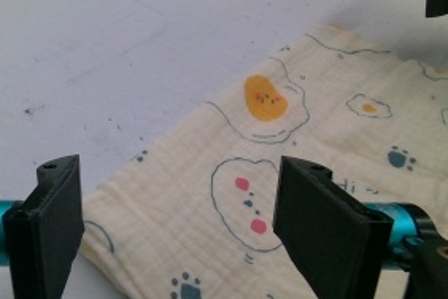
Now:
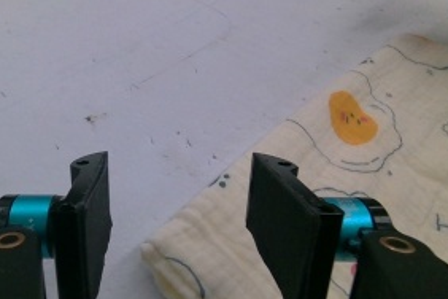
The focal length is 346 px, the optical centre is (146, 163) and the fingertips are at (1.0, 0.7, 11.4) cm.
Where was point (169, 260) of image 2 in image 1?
[86, 223]
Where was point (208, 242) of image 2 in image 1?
[123, 207]
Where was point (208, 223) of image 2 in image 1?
[125, 192]
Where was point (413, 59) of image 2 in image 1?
[327, 45]
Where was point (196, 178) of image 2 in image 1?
[122, 157]
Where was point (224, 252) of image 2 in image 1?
[136, 214]
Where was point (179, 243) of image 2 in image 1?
[95, 208]
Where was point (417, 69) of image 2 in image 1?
[329, 54]
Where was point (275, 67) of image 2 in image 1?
[204, 58]
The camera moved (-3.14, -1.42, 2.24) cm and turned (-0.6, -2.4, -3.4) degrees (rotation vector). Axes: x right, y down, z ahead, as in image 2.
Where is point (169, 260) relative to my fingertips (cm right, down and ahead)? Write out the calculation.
Match in image 1: (86, 223)
Lens distortion: small
With the camera's turn undone = (86, 223) rotated by (0.6, 2.4, 3.4) degrees = (98, 216)
Disparity in x = 98 − 169 = -71 px
Pixels from centre = 98 − 146 = -48 px
Depth = (focal length × move right − pixels from centre × move ahead) ÷ disparity = (346 × (-3.14) − (-48) × 2.24) ÷ (-71) = (-1086.44 − (-107.52)) ÷ (-71) = -978.92 ÷ (-71) = 13.8 cm
Right of the camera = (x − centre x) × depth ÷ focal length = (169 − 146) × 13.8 ÷ 346 = 0.9 cm
Down from the camera = (y − centre y) × depth ÷ focal length = (260 − 163) × 13.8 ÷ 346 = 3.9 cm
Offset = (right, down, depth) − fingertips = (0.9, 3.9, 13.8) − (1.0, 0.7, 11.4) = (-0.1, 3.2, 2.4) cm
Between the fingers? no
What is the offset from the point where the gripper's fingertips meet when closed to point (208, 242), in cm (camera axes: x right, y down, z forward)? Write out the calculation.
Match in image 1: (123, 207)
Lens distortion: small
With the camera's turn undone = (123, 207) rotated by (0.6, 2.4, 3.4) degrees = (135, 202)
Disparity in x = 135 − 208 = -73 px
Pixels from centre = 135 − 146 = -11 px
Depth = (focal length × move right − pixels from centre × move ahead) ÷ disparity = (346 × (-3.14) − (-11) × 2.24) ÷ (-73) = (-1086.44 − (-24.64)) ÷ (-73) = -1061.8 ÷ (-73) = 14.5 cm
Right of the camera = (x − centre x) × depth ÷ focal length = (208 − 146) × 14.5 ÷ 346 = 2.6 cm
Down from the camera = (y − centre y) × depth ÷ focal length = (242 − 163) × 14.5 ÷ 346 = 3.3 cm
Offset = (right, down, depth) − fingertips = (2.6, 3.3, 14.5) − (1.0, 0.7, 11.4) = (1.6, 2.6, 3.1) cm
Between the fingers? no
